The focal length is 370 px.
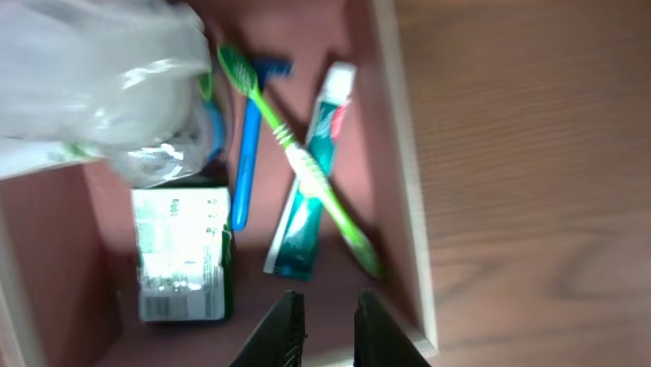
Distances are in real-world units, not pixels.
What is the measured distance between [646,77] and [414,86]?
0.174 metres

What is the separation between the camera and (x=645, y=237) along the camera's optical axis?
0.949 ft

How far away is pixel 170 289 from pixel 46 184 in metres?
0.092

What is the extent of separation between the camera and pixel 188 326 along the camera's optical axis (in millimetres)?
244

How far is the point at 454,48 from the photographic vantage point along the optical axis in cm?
25.5

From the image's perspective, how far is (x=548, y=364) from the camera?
0.297 metres

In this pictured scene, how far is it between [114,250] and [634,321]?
0.397 meters

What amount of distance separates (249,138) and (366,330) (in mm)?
190

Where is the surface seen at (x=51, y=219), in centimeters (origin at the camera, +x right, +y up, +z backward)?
(-15.3, -2.0, -20.5)

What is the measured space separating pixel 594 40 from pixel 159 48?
11.73 inches

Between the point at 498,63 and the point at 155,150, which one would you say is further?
the point at 498,63

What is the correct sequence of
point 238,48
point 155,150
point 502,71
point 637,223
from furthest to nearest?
1. point 637,223
2. point 502,71
3. point 238,48
4. point 155,150

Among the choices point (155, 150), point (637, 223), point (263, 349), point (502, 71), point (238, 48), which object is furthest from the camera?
point (637, 223)

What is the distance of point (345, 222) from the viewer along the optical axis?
24.6cm

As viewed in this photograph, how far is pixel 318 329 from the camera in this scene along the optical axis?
220 millimetres

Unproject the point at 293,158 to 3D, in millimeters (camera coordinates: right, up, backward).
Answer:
(-20, 16, -231)

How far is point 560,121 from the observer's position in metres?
0.269

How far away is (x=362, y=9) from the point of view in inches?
9.64

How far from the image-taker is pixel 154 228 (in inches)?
8.71

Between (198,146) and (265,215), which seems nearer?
(198,146)

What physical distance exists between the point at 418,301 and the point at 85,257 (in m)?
0.202

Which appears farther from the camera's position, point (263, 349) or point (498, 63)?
point (498, 63)

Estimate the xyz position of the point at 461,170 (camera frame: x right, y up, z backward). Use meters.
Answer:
(0.097, 0.009, -0.267)
